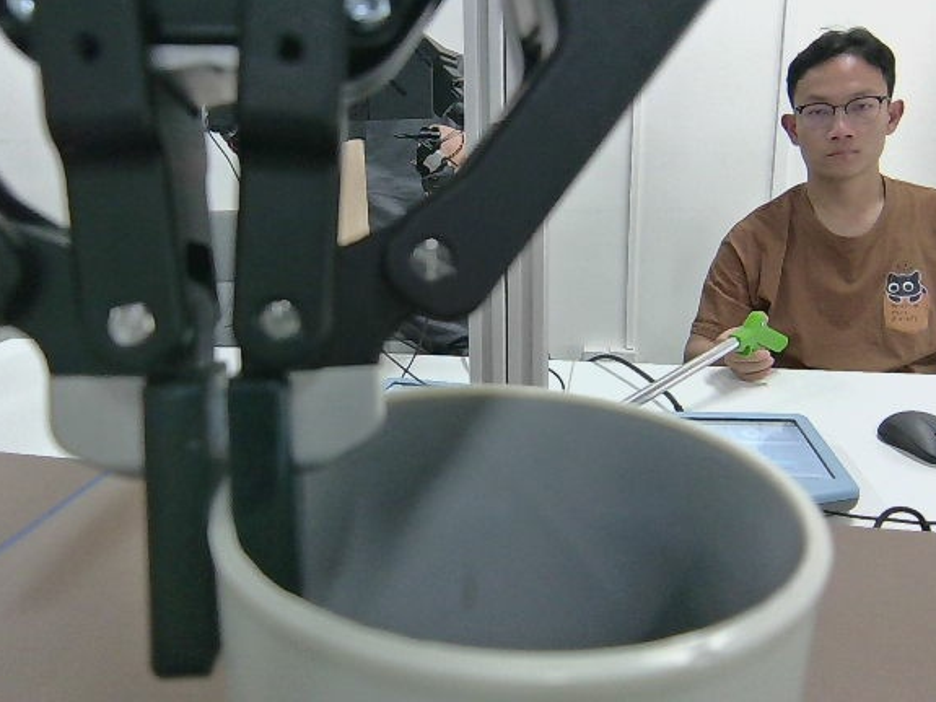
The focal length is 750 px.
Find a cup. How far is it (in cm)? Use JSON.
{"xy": [521, 543], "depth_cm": 14.4}
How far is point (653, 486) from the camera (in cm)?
13.3
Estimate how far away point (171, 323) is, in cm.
8.9
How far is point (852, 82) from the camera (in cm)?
130.8
